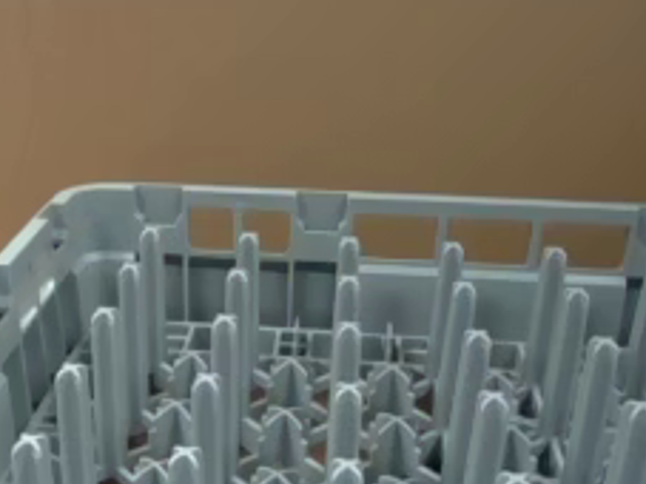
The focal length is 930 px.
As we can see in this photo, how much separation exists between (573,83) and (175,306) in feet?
0.921

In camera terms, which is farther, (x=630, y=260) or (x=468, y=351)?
(x=630, y=260)

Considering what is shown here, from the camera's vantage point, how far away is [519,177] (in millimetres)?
612

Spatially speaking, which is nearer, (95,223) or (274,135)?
(95,223)

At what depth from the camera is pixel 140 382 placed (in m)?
0.459

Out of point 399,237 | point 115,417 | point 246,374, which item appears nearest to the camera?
point 115,417

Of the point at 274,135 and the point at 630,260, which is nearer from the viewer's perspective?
the point at 630,260

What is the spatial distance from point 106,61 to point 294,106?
12.3 cm

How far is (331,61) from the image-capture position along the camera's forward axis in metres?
0.590

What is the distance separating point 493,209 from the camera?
0.507 meters

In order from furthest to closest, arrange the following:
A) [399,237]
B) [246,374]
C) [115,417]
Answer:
[399,237], [246,374], [115,417]

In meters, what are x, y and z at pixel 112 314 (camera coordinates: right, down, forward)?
(-0.092, 0.032, 0.396)

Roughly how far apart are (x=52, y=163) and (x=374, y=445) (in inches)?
12.19

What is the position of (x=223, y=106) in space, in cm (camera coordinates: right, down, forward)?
(-6.5, -8.5, 59.9)

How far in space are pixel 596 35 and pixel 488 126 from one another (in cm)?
8.0

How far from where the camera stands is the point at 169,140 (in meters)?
0.605

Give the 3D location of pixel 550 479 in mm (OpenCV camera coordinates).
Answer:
(107, 113, 441)

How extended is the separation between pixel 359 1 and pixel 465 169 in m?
0.124

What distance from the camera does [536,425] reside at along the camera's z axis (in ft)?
1.535

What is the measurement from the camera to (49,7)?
0.582 meters

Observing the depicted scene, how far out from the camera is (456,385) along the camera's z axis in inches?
18.12

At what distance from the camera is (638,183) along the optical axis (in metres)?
0.613

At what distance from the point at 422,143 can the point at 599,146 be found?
0.109 m
